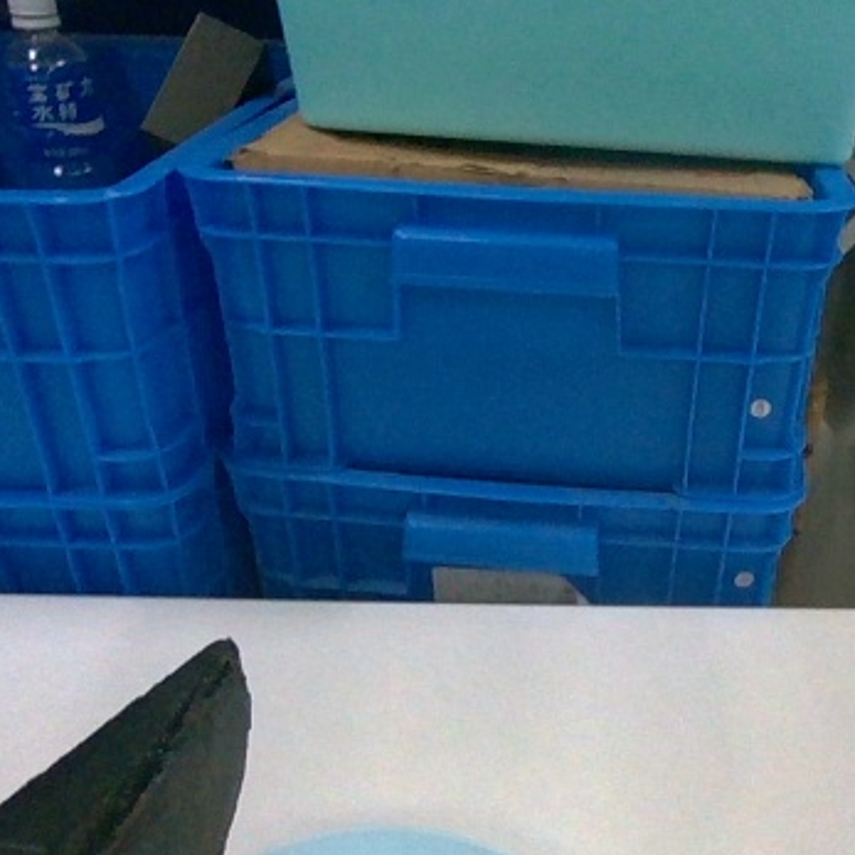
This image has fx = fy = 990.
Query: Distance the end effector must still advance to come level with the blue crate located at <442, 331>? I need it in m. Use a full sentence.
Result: The along-axis distance from the fingertips to the blue crate located at <442, 331> works out to 0.370 m.
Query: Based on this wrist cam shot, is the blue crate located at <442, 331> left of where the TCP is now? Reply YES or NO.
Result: YES
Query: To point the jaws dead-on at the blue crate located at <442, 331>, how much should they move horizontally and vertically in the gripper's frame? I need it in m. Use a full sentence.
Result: The sideways and vertical offset from the gripper's axis to the blue crate located at <442, 331> is 0.075 m to the left and 0.120 m down.
